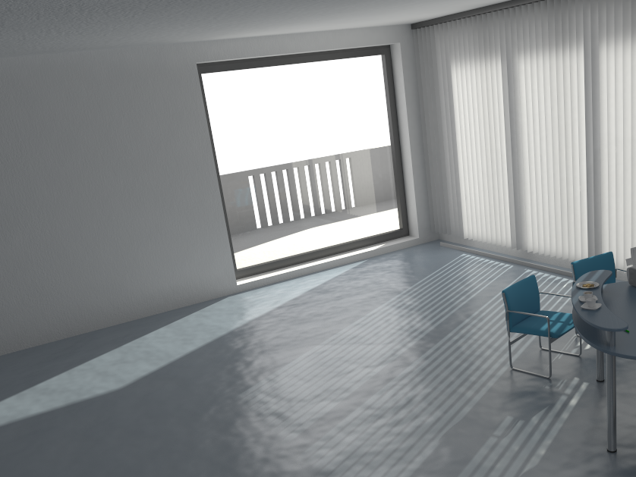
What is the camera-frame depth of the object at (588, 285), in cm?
489.6
